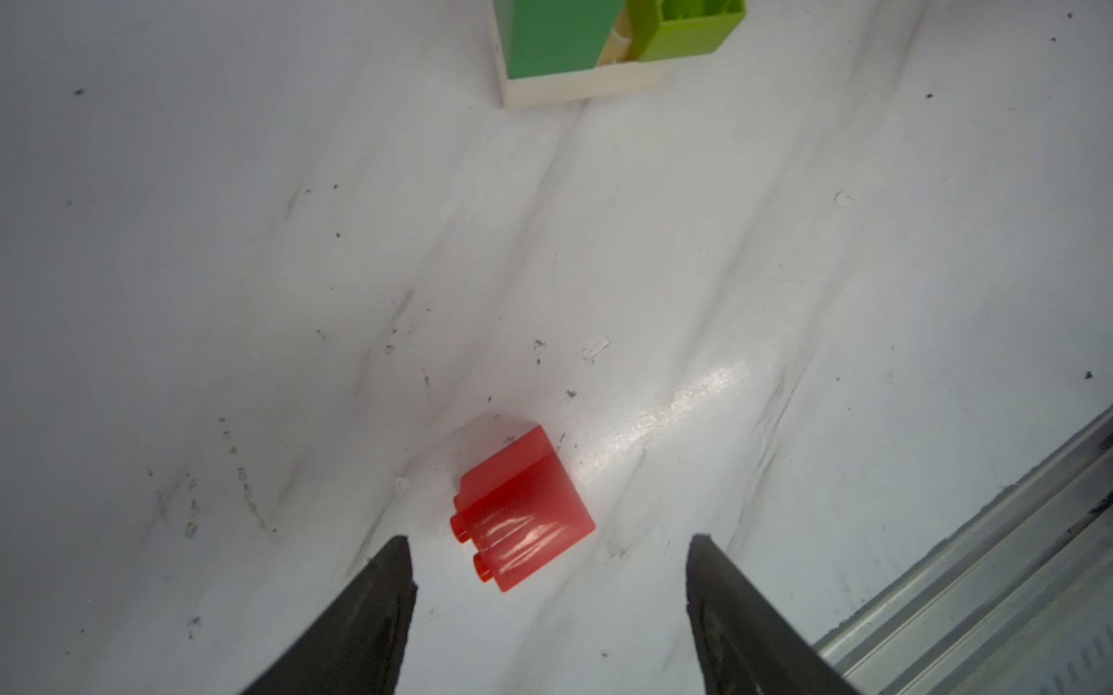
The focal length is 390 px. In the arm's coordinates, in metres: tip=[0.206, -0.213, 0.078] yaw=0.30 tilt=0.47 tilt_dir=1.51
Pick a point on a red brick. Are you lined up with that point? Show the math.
Red brick: at (520, 511)
Going straight down, the gripper lands at: (532, 496)
Gap right in the picture ≈ -0.004 m
Gap up in the picture ≈ -0.005 m
Picture right, in the arm's axes = (cos(yaw), sin(yaw)) = (cos(0.30), sin(0.30)) = (0.955, 0.296)
Picture up, in the arm's axes = (-sin(yaw), cos(yaw)) = (-0.296, 0.955)
Move = gap right * picture right + gap up * picture up = -0.004 * (0.955, 0.296) + (-0.005) * (-0.296, 0.955) = (-0.002, -0.006) m
Goal = tip + move = (0.206, -0.213) + (-0.002, -0.006) = (0.204, -0.219) m
Length of the move = sqrt((-0.002)^2 + (-0.006)^2) = 0.006 m
Lined up (within 0.02 m)? 0.006 < 0.02, so yes
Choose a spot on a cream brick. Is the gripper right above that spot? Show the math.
Cream brick: at (578, 91)
Going straight down, the gripper lands at: (532, 496)
Gap right in the picture ≈ 0.022 m
Gap up in the picture ≈ 0.138 m
Picture right, in the arm's axes = (cos(yaw), sin(yaw)) = (cos(0.30), sin(0.30)) = (0.955, 0.296)
Picture up, in the arm's axes = (-sin(yaw), cos(yaw)) = (-0.296, 0.955)
Move = gap right * picture right + gap up * picture up = 0.022 * (0.955, 0.296) + 0.138 * (-0.296, 0.955) = (-0.020, 0.138) m
Goal = tip + move = (0.206, -0.213) + (-0.020, 0.138) = (0.186, -0.075) m
Length of the move = sqrt((-0.020)^2 + 0.138^2) = 0.139 m
Lined up (within 0.02 m)? 0.139 >= 0.02, so no
